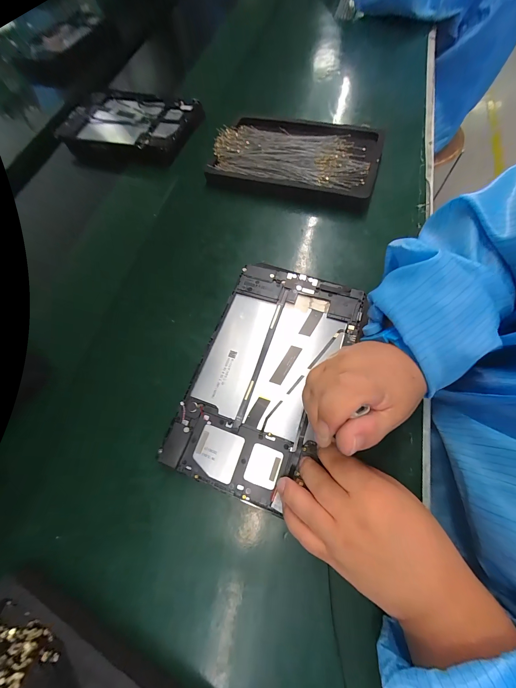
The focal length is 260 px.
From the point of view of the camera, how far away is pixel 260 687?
0.186m

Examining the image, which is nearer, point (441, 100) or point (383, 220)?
point (383, 220)

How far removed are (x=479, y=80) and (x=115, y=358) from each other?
99.4 centimetres

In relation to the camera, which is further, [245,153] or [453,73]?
[453,73]

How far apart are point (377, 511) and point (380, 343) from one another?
4.76 inches

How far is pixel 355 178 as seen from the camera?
370mm

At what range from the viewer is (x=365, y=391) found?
159 millimetres

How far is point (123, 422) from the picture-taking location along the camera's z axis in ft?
0.908

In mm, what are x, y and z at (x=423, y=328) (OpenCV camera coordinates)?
(121, -12, 189)

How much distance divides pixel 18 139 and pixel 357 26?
3.510ft

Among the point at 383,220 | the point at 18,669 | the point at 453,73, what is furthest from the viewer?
the point at 453,73

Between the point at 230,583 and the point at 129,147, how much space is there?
616 millimetres

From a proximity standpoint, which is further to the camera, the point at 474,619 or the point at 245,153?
the point at 245,153

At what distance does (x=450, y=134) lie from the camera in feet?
2.366

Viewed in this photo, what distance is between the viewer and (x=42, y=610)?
0.201m

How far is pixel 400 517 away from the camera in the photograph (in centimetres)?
16.7

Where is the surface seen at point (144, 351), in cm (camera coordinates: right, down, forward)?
(-13.2, 0.9, 29.8)

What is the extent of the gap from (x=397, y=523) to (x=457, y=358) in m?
0.121

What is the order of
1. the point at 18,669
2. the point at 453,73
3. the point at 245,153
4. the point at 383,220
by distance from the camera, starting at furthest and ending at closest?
the point at 453,73
the point at 245,153
the point at 383,220
the point at 18,669

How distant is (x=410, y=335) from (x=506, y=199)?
0.404 feet

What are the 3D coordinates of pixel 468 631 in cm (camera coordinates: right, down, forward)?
(11.5, 15.8, 14.1)

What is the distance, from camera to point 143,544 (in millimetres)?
230

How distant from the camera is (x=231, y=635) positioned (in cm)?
20.0
